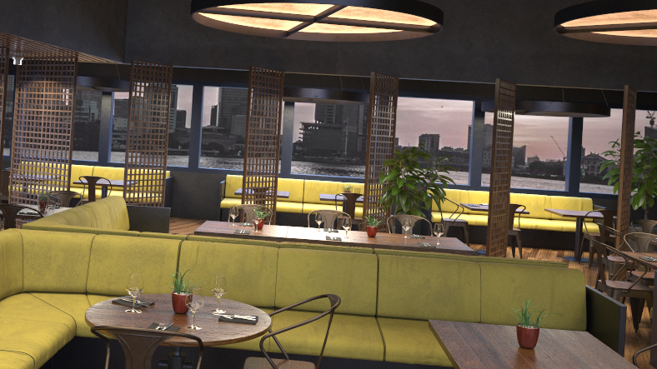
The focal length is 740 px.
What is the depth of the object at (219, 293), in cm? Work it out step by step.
Edge pixels: (219, 274), (217, 313)
Physical span ≈ 22.4 cm
Span in the image = √((219 − 217)² + (313 − 274)²) = 39 px
Depth = focal length × physical span / span in the image = 740 × 22.4 / 39 = 425.0 cm
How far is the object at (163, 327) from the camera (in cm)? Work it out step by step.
Edge pixels: (148, 326), (180, 329)
Physical span ≈ 16.0 cm
Span in the image = √((180 − 148)² + (329 − 326)²) = 32 px
Depth = focal length × physical span / span in the image = 740 × 16.0 / 32 = 370.0 cm
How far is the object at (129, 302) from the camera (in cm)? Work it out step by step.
Edge pixels: (113, 299), (151, 306)
Physical span ≈ 22.1 cm
Span in the image = √((151 − 113)² + (306 − 299)²) = 39 px
Depth = focal length × physical span / span in the image = 740 × 22.1 / 39 = 419.3 cm
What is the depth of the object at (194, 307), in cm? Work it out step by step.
Edge pixels: (194, 285), (194, 329)
Physical span ≈ 22.7 cm
Span in the image = 329 − 285 = 44 px
Depth = focal length × physical span / span in the image = 740 × 22.7 / 44 = 381.8 cm
